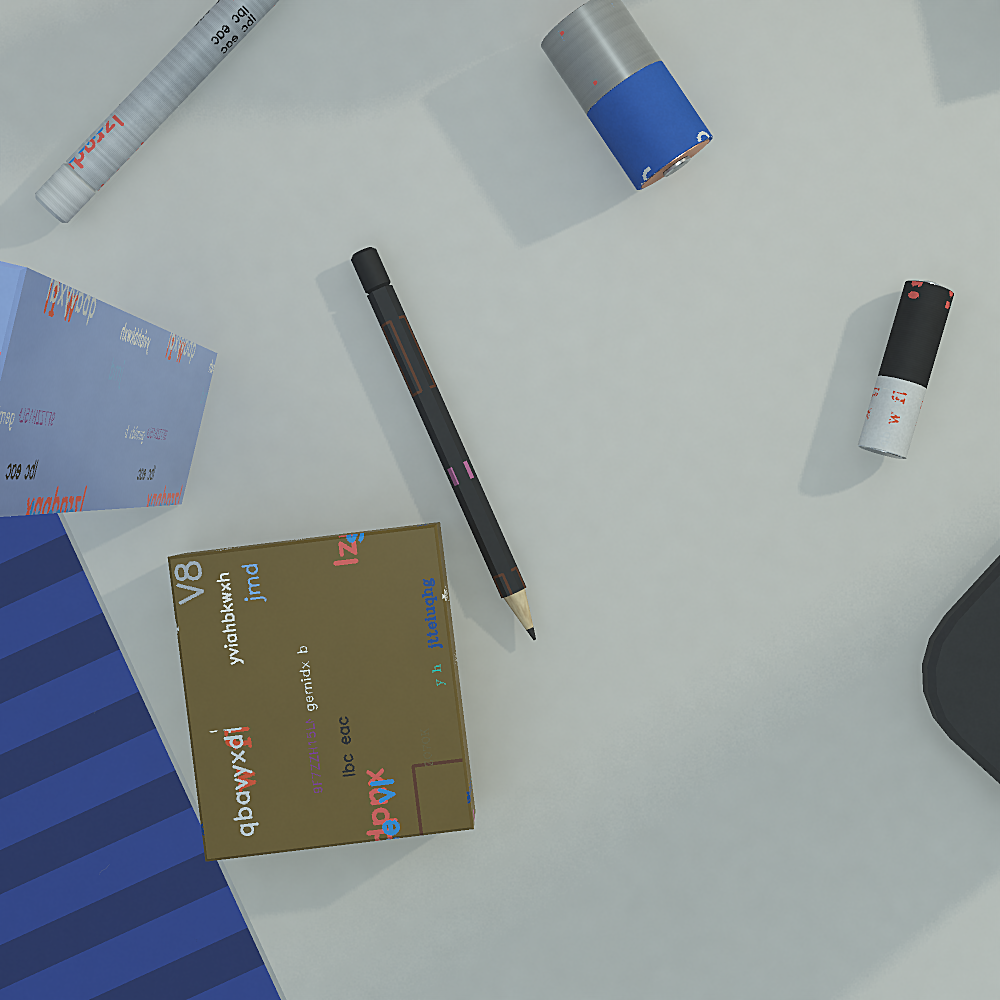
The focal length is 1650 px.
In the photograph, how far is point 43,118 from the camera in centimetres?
48.4

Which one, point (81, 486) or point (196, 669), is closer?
point (81, 486)

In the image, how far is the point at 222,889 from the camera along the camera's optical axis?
44.31 inches

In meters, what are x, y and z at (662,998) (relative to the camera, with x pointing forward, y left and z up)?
(0.486, -0.048, -0.147)

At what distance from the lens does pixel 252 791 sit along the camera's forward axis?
18.05 inches

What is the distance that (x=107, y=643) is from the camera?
112.4cm

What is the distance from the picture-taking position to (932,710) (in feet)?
1.57

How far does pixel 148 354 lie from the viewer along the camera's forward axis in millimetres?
397

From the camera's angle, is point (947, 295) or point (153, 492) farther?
point (947, 295)

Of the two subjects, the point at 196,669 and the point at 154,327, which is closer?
the point at 154,327

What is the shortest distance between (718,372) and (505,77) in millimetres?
107

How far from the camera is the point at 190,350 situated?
0.45 metres

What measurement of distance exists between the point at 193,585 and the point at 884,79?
0.814 feet

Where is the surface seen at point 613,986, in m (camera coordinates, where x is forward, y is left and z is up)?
(0.486, -0.034, -0.144)

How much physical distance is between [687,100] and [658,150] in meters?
0.02

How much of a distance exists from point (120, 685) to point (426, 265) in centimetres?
71.0

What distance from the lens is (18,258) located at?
1.588 feet
